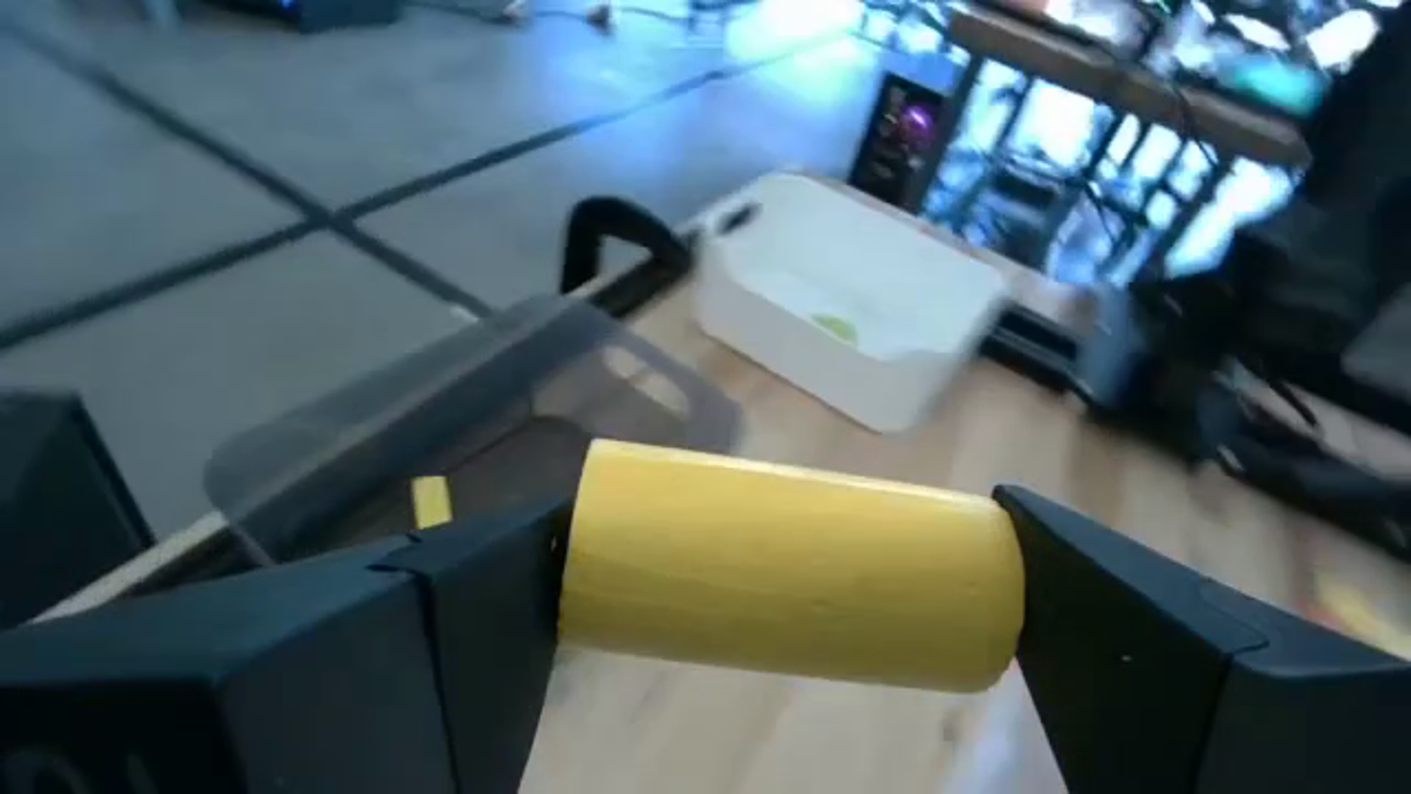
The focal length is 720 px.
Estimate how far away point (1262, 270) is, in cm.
44.8
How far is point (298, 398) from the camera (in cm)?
149.6
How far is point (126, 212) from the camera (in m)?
1.820
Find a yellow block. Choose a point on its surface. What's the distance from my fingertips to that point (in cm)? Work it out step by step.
Where the fingertips would meet: at (778, 529), depth ≈ 11.0 cm
Yellow block: at (757, 565), depth ≈ 9.2 cm
Forward = object depth - fingertip depth = 9.2 - 11.0 = -1.8 cm
Right of the fingertips ≈ -0.4 cm
Down from the fingertips ≈ 0.2 cm
Total distance = sqrt(forward^2 + right^2 + down^2) = sqrt((-1.8)^2 + (-0.4)^2 + 0.2^2) = 1.9 cm
